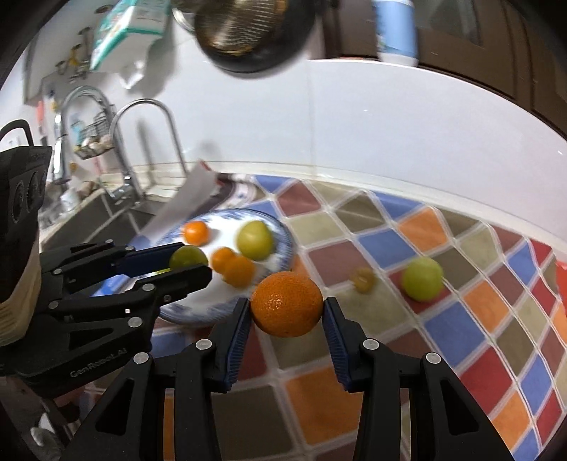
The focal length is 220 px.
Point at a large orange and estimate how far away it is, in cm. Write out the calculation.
Pixel: (286, 303)
Opposite edges: (286, 271), (286, 337)
Span in pixels = 337 - 271 = 66 px
Physical span ≈ 3.8 cm
Depth = focal length * physical span / span in pixels = 220 * 3.8 / 66 = 12.7 cm
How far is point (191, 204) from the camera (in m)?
0.395
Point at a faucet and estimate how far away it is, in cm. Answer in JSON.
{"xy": [130, 188], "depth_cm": 48.5}
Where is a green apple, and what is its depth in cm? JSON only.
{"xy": [422, 277], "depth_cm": 19.8}
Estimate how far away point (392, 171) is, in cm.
30.9
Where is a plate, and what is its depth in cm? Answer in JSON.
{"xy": [205, 306], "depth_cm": 22.6}
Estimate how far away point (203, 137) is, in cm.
41.7
